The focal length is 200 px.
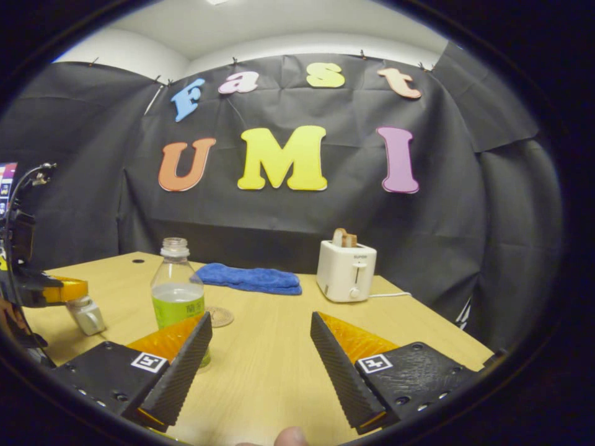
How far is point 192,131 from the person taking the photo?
866 mm

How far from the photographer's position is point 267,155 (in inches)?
31.22

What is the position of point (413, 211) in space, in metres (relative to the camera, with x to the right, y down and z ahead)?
(0.457, -0.052, 0.677)

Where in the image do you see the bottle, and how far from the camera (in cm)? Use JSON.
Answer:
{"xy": [176, 291], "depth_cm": 17.4}

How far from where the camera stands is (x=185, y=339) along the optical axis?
8.5 cm

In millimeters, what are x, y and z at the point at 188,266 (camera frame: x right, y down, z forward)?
(-127, 59, 203)

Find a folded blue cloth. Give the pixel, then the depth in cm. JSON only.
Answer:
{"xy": [248, 278], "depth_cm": 60.5}

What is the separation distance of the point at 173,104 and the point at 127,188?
717mm

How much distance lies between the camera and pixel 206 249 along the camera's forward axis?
801mm

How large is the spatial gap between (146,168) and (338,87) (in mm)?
1186

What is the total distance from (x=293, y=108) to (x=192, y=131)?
22.04 inches

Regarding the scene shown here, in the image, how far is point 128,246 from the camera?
853mm

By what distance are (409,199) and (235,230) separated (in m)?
0.71

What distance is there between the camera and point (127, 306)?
0.30 metres

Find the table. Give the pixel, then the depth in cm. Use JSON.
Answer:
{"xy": [264, 372], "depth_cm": 21.0}

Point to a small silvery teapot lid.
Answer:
(87, 315)

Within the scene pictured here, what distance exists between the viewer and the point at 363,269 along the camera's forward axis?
476mm

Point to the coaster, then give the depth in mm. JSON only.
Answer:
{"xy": [221, 315], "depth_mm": 372}

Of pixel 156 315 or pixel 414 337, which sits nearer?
pixel 156 315

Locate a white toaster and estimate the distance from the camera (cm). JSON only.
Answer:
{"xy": [345, 271], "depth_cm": 48.4}

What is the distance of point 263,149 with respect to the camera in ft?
2.62

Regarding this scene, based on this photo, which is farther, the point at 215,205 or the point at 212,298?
the point at 215,205
